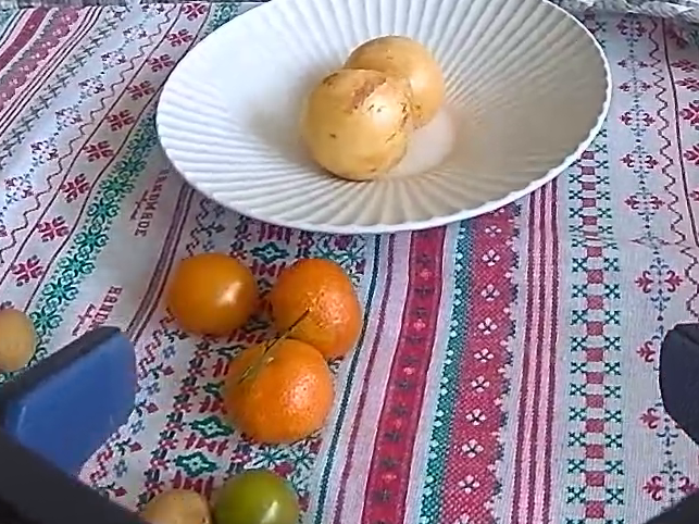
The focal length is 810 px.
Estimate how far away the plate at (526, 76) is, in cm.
37.2
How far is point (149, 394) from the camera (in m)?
0.29
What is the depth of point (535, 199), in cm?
36.2
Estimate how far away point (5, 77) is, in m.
0.49
